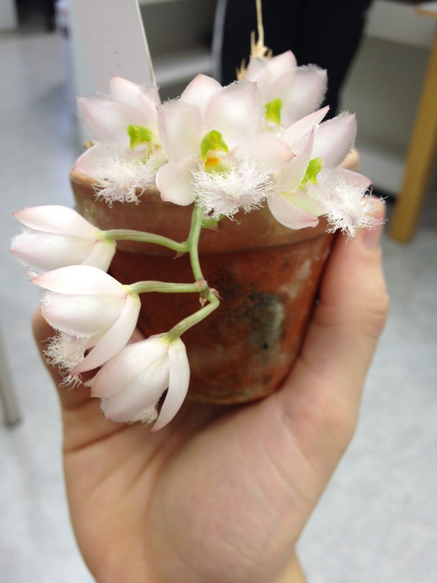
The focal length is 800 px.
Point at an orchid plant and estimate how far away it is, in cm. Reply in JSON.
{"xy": [203, 175], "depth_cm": 20.4}
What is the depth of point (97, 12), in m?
0.23
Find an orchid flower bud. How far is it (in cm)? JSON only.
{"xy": [87, 315], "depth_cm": 19.6}
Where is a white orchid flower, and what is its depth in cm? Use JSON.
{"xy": [218, 148], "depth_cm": 21.0}
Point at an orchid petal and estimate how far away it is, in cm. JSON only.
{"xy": [174, 383], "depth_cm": 20.5}
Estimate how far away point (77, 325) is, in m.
0.20
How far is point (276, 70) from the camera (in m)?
0.25
